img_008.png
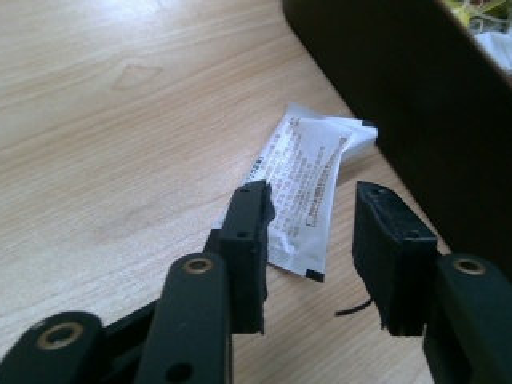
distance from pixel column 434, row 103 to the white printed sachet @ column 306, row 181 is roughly 2.1 inches
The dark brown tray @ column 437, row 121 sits 4.7 inches from the camera.
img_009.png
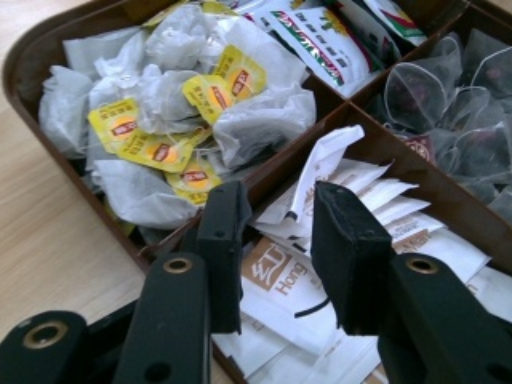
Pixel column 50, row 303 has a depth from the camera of 6.5 inches.
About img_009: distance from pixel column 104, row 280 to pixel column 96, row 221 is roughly 1.3 inches
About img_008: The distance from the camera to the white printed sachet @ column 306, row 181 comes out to 5.2 inches.
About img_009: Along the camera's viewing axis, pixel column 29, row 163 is 7.9 inches out.
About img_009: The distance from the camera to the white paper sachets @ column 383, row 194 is 6.5 inches.
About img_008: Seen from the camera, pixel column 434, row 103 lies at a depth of 4.6 inches.
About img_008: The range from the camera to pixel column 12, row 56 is 5.8 inches.
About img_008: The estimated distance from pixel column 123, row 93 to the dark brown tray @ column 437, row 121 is 4.9 inches.
